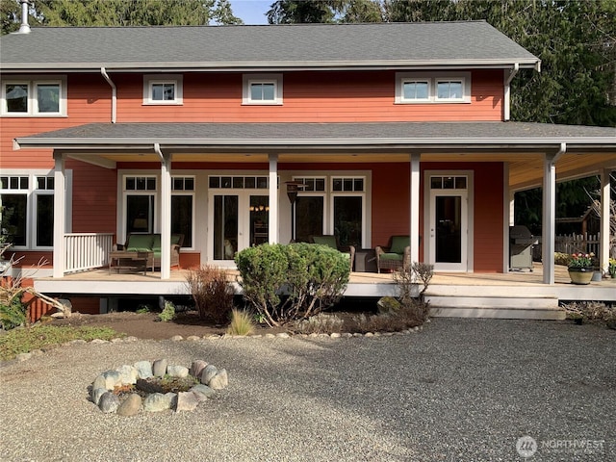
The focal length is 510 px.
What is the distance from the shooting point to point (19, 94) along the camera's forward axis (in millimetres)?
12578

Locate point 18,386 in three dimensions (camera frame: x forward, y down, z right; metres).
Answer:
(5.43, 1.64, -3.06)

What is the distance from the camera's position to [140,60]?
41.1ft

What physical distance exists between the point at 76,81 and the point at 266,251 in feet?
25.5

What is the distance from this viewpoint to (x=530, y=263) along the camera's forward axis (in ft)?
41.1

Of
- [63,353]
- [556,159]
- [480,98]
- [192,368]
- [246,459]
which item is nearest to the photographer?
[246,459]

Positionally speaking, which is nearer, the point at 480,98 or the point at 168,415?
the point at 168,415

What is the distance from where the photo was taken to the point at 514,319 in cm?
903

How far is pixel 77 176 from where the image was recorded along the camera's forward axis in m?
12.4

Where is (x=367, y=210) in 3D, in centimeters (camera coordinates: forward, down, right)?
(1228, -50, 142)

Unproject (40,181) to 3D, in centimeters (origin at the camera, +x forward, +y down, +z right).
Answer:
(1234, -119, -642)

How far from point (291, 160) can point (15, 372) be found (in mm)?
7574

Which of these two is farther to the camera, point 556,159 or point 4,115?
point 4,115

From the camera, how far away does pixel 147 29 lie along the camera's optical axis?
1537 cm

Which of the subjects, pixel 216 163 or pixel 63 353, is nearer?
pixel 63 353

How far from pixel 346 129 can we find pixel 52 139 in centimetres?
576

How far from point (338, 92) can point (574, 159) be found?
214 inches

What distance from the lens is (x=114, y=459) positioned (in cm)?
369

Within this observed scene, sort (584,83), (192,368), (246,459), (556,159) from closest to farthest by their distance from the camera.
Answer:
(246,459)
(192,368)
(556,159)
(584,83)

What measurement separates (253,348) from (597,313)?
6.00 metres

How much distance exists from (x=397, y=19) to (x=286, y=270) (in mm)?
21644

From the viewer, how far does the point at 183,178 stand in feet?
40.8

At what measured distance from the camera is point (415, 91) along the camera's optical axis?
40.2 feet
